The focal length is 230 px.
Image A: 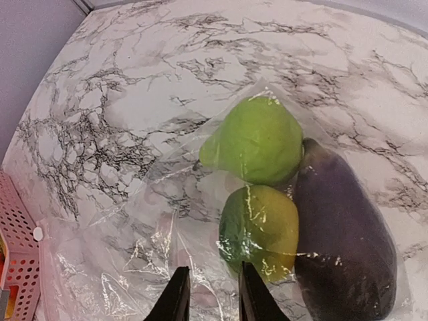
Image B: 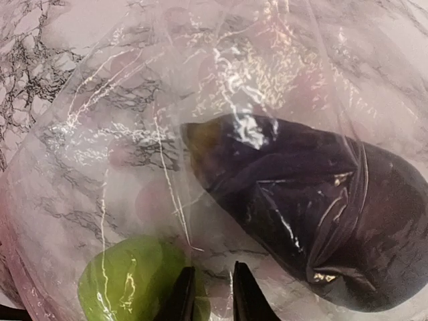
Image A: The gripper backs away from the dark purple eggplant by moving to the left.
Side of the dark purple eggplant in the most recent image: right.
